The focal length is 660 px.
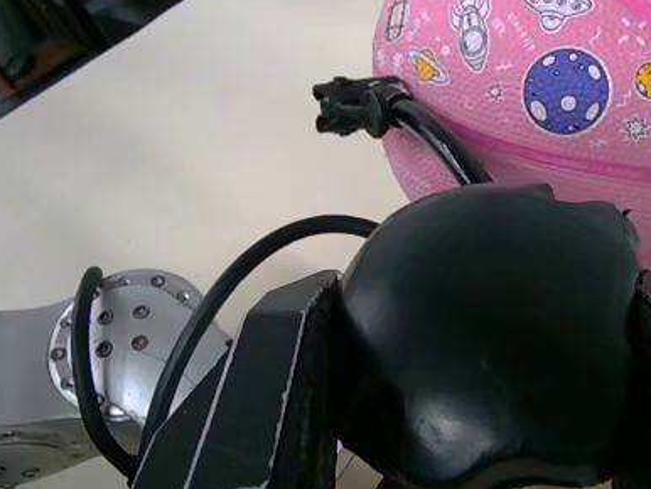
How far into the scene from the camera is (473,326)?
0.243ft

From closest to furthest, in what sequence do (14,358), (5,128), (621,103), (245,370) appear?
(245,370) → (621,103) → (14,358) → (5,128)

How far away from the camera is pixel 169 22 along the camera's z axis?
0.753 metres

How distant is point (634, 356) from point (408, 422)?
28 mm

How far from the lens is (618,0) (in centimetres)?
19.2

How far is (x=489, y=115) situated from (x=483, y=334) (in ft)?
0.504

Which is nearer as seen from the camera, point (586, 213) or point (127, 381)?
point (586, 213)

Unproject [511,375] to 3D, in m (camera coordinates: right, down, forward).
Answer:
(0.021, 0.014, 0.070)

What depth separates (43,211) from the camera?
0.537 meters

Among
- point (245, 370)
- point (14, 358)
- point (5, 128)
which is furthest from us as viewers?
point (5, 128)

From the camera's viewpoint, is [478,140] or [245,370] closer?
[245,370]

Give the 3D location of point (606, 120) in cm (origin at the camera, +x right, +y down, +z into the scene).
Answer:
(8.8, -3.9, 19.8)

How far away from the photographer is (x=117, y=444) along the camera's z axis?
0.747ft

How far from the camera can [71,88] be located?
2.360ft

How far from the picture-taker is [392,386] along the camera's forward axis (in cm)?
7.5

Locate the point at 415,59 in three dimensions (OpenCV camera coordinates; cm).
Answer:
(3.2, -6.5, 22.9)

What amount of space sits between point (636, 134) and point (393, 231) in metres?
0.144

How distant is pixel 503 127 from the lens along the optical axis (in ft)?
0.694

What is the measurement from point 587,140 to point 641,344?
0.464 ft

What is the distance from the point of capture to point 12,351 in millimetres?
245

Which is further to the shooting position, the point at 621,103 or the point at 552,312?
the point at 621,103

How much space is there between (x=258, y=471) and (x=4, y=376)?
21.2 cm

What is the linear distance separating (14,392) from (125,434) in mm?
42
